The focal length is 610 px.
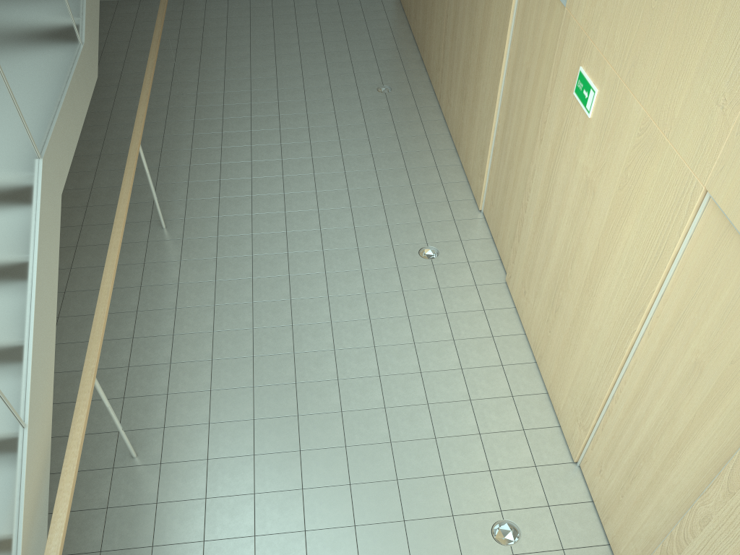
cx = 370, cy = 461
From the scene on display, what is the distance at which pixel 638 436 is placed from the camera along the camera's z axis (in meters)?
3.41

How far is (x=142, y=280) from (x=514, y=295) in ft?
10.6

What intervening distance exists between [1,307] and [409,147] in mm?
5146

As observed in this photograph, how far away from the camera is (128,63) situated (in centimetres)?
789

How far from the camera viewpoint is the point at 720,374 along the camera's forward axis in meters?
2.66

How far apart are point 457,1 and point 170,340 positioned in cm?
446

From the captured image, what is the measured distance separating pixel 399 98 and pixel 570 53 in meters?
4.16

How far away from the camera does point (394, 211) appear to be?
236 inches

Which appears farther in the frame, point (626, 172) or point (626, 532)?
point (626, 532)

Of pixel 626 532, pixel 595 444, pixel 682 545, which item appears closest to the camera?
pixel 682 545

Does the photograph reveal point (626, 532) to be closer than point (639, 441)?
No

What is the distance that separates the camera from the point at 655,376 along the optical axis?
3178mm

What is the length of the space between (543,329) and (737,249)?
2136mm

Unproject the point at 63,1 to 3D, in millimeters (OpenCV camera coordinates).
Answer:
(-2040, -3063, 4093)

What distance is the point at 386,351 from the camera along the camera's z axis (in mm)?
4898

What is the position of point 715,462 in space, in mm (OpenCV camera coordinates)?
(1547, 4, 2746)

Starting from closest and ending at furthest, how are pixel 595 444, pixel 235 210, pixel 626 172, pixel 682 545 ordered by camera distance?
1. pixel 682 545
2. pixel 626 172
3. pixel 595 444
4. pixel 235 210

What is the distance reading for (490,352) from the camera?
4891 millimetres

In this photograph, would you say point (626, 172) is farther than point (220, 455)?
No

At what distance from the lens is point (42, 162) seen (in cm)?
347

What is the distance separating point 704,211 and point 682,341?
57cm

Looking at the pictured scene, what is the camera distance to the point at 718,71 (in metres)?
2.44

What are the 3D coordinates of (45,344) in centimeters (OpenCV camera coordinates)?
(-174, -62, 328)
